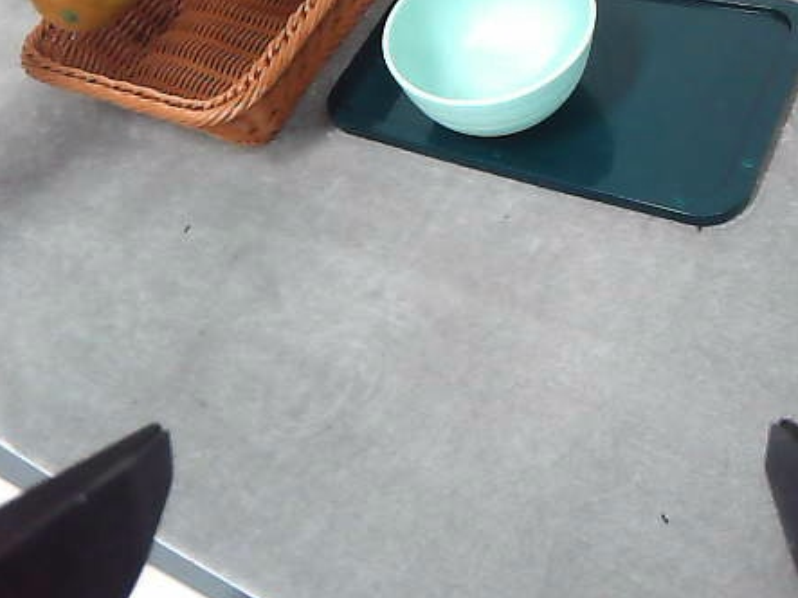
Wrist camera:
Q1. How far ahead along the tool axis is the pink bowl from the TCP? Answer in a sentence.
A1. I don't see the pink bowl anywhere in the frame.

